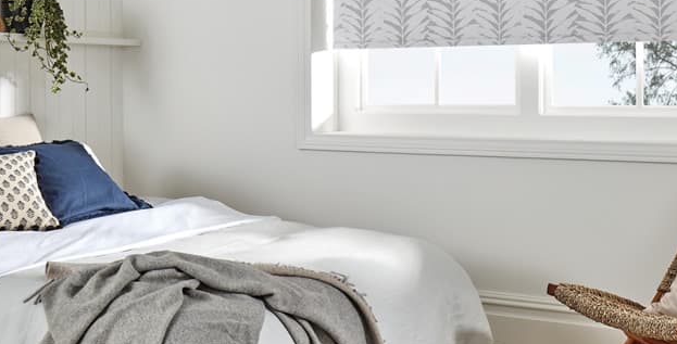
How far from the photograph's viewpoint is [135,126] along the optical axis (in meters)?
4.93

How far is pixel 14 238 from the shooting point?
3.07 meters

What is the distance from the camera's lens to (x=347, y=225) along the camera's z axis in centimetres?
426

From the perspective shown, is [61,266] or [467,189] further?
[467,189]

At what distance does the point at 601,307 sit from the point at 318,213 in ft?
5.85

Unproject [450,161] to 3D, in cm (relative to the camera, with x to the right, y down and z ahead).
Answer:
(47, -5, 398)

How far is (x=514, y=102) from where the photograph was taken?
13.2 ft

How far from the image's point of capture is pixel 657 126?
147 inches

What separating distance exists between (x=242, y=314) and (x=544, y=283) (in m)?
1.88

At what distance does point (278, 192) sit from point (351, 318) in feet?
6.36

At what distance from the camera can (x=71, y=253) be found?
9.66ft

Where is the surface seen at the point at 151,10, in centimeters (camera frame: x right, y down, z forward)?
(-99, -86, 481)

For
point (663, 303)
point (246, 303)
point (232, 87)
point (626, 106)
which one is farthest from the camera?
point (232, 87)

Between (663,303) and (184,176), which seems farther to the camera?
(184,176)

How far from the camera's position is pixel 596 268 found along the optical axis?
12.2 feet

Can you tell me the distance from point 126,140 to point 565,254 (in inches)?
96.2

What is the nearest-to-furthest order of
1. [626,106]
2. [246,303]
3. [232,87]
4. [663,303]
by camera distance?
[246,303], [663,303], [626,106], [232,87]

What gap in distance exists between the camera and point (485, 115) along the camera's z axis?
13.3 ft

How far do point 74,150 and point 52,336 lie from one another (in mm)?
1629

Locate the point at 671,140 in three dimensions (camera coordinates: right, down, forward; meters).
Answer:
(1.29, -0.12, 3.69)

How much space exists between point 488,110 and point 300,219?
103 centimetres

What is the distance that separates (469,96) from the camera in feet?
13.5

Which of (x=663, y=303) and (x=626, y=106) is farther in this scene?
(x=626, y=106)
